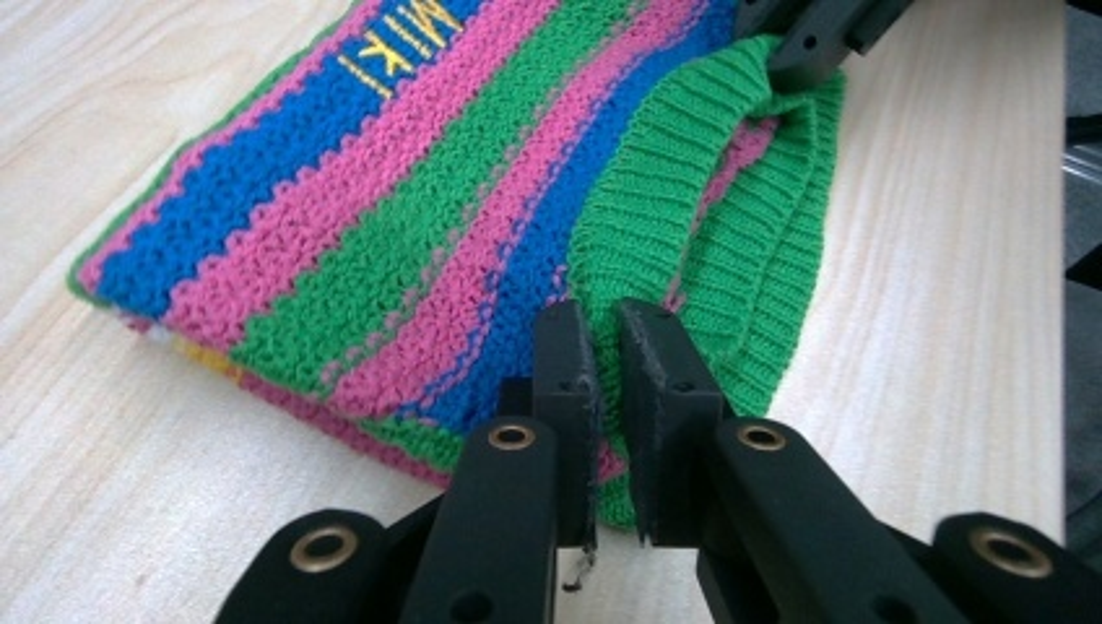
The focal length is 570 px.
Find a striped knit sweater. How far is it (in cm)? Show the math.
Location: (495, 159)
Edge pixels: (270, 78), (788, 355)
Apparent size = sqrt((788 - 270)**2 + (355 - 78)**2) = 587 px
Real size ~ 11.6 cm
Distance = focal length * real size / apparent size = 570 * 11.6 / 587 = 11.3 cm
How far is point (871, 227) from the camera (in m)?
0.153
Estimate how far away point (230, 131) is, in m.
0.095
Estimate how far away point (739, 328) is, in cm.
11.2
